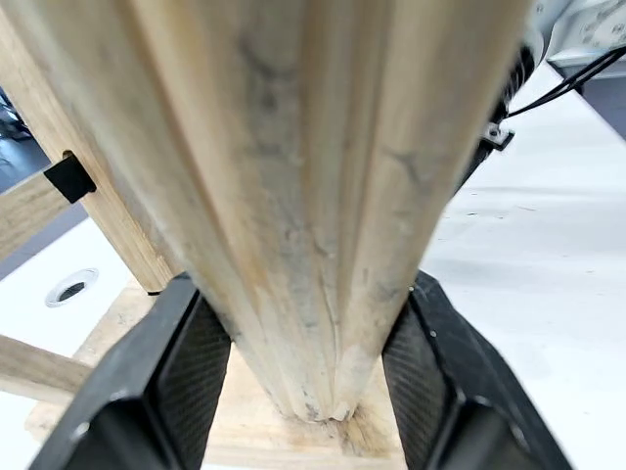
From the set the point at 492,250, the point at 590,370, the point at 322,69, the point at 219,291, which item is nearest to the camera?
the point at 322,69

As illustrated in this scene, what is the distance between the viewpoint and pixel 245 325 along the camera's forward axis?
71mm

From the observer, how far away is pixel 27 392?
0.11 meters

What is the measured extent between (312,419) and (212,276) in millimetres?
85

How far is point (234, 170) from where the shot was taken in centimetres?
4.3

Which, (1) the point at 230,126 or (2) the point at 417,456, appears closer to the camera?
(1) the point at 230,126

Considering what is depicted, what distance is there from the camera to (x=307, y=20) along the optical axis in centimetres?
3.1

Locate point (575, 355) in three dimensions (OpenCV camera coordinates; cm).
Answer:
(14.5, 5.8, 16.3)

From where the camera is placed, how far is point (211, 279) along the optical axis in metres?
0.06

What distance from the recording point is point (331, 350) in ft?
0.24

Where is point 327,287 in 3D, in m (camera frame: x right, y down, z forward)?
(0.003, 0.007, 0.058)

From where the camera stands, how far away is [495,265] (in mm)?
219

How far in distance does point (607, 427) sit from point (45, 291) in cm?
42.9

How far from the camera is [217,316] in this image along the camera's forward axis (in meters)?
0.07

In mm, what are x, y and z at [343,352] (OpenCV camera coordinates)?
(8, 26, 75)

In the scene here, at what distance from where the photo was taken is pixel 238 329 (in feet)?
0.24

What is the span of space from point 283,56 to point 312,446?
5.08 inches

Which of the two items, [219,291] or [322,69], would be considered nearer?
[322,69]

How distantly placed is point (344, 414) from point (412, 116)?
0.358 ft

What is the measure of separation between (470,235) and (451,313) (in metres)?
0.21

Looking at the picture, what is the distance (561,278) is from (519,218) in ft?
0.23

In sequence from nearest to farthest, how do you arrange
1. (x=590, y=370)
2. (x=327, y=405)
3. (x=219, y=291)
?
(x=219, y=291)
(x=327, y=405)
(x=590, y=370)

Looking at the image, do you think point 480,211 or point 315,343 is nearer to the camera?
point 315,343
